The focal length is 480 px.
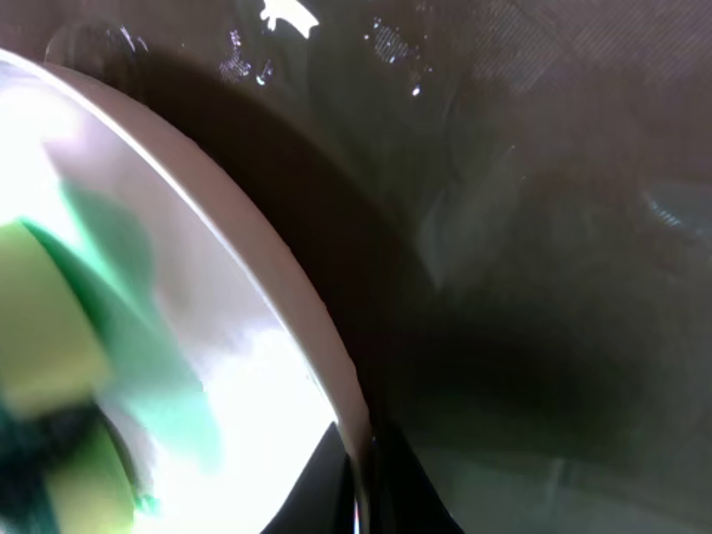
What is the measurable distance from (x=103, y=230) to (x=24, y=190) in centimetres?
3.7

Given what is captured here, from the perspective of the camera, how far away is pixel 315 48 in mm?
82

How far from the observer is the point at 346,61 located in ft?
0.261

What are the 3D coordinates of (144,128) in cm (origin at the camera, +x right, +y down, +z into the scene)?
(-4.0, -2.7, 9.2)

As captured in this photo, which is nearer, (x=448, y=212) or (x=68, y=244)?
(x=448, y=212)

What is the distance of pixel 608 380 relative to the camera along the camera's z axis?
7.5cm

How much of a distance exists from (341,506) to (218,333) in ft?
0.201

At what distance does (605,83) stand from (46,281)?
0.143 meters

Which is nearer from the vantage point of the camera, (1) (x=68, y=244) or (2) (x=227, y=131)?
(2) (x=227, y=131)

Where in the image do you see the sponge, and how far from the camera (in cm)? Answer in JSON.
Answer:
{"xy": [14, 321], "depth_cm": 12.8}

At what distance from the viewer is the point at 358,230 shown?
0.091 meters

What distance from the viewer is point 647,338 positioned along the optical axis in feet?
0.228

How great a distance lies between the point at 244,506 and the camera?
13.6 cm

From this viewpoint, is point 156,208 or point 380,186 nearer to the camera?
point 380,186

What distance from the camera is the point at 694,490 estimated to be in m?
0.074

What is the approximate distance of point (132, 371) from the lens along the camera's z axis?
14.3cm

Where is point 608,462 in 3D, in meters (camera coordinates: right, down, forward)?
(0.043, 0.033, 0.080)

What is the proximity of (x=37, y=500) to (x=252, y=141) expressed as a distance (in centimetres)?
13.6
